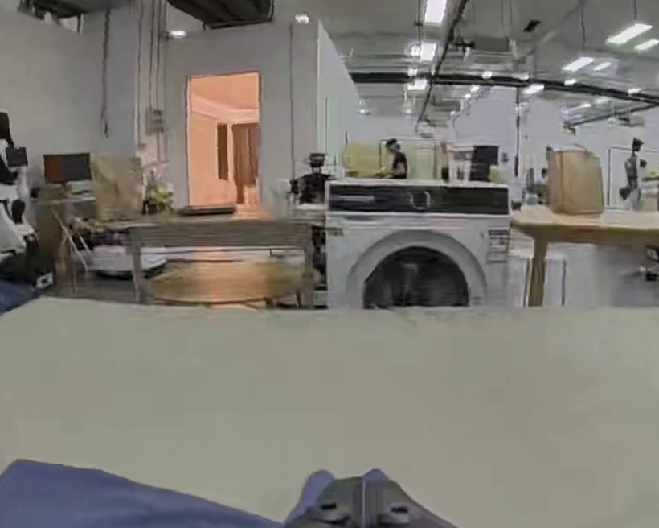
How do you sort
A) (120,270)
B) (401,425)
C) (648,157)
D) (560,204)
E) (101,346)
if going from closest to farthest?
(401,425) < (101,346) < (560,204) < (120,270) < (648,157)

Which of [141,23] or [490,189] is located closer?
[490,189]

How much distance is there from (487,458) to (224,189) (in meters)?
6.822

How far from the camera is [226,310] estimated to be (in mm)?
1050

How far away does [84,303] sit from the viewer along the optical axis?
1107 mm

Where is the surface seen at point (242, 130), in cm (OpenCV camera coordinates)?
(-133.9, -202.2, 672.1)

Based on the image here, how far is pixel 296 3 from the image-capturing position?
778.8 cm

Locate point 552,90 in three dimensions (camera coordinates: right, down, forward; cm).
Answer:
(384.4, -307.9, 701.5)

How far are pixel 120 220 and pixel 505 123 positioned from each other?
23.073 feet

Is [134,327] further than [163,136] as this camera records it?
No

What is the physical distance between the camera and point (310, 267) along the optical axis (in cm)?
183.8

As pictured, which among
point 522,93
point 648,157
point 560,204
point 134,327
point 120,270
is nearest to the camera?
point 134,327

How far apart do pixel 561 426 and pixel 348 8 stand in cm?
887.7

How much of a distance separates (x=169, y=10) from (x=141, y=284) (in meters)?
5.897

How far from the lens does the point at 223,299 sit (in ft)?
5.451

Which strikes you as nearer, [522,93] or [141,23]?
[141,23]

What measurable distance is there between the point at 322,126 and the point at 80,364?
6170mm

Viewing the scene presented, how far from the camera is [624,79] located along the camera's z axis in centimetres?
689.2

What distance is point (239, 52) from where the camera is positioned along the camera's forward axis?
236.64 inches

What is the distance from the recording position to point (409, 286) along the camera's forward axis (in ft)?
4.834

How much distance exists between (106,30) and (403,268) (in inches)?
243.33

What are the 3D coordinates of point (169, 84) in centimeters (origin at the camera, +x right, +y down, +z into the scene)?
(-235.7, -261.9, 616.4)

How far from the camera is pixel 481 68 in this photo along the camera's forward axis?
773.8cm
